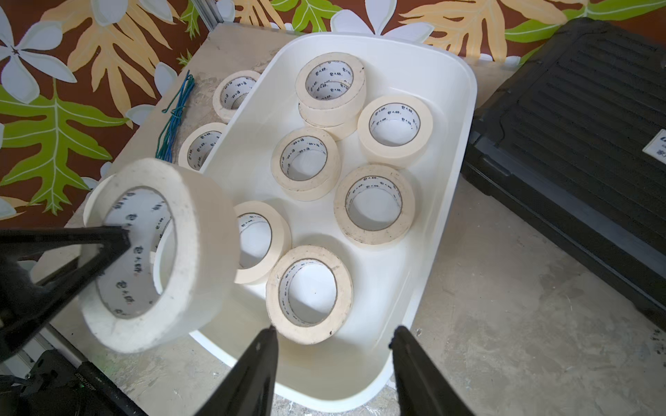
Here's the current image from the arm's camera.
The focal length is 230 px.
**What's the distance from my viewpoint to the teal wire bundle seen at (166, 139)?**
485 mm.

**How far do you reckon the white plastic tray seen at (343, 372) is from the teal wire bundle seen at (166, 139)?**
518 mm.

